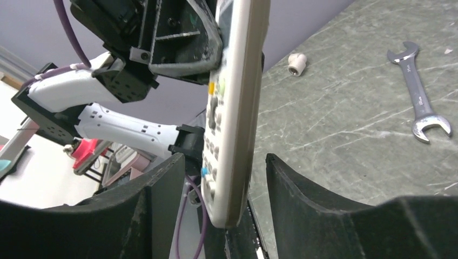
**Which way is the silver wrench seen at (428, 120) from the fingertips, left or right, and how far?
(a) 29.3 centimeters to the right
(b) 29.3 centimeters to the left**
(a)

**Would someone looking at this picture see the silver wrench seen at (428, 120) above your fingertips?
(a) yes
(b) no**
(a)

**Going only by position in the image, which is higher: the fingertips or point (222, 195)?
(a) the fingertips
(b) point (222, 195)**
(a)

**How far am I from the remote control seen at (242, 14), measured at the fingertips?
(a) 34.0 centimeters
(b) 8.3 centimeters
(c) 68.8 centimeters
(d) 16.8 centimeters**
(b)

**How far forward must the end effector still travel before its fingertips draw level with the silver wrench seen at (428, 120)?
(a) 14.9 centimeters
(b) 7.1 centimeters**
(a)

